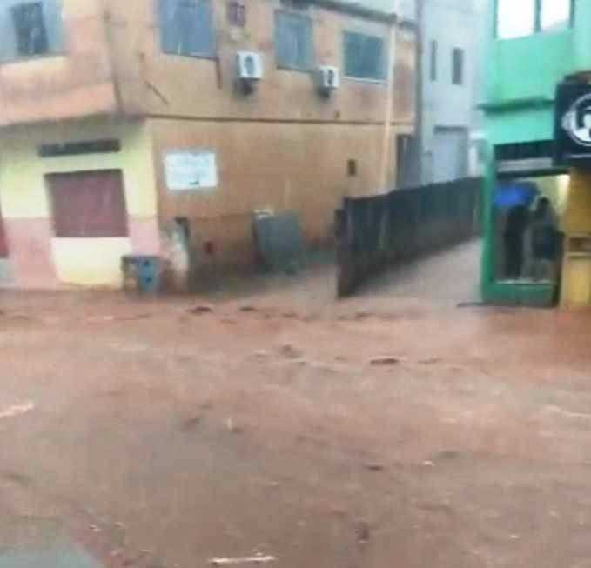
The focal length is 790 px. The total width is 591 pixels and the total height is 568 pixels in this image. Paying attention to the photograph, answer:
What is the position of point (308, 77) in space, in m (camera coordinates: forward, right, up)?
(17.84, 0.29, 4.66)

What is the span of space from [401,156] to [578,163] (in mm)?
12142

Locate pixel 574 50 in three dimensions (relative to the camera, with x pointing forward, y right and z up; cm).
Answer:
(1029, 364, 304)

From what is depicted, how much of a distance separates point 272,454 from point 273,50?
487 inches

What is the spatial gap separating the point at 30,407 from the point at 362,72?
14.5m

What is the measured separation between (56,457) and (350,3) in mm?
15445

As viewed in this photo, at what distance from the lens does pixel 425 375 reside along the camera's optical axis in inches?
315

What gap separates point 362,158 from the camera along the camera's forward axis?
20.0 meters

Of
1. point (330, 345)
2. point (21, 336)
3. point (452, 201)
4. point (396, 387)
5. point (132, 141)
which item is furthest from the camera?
point (452, 201)

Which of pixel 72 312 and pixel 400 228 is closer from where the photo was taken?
pixel 72 312

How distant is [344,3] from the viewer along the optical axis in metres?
18.8

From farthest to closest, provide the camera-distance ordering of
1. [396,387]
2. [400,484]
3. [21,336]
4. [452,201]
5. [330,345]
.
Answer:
[452,201] → [21,336] → [330,345] → [396,387] → [400,484]

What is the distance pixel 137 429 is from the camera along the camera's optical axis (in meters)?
6.83

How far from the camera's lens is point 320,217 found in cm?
1855

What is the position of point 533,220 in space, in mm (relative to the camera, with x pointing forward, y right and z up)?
(10930, 3298, 879)

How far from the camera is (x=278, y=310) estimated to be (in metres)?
12.1

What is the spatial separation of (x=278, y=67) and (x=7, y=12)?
562 cm

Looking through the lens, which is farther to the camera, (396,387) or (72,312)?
(72,312)

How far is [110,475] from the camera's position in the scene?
19.3ft

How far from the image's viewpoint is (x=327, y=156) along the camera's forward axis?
18.7 m

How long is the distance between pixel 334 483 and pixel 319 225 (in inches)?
521

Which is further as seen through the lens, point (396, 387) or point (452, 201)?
point (452, 201)

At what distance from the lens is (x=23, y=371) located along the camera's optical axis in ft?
29.7
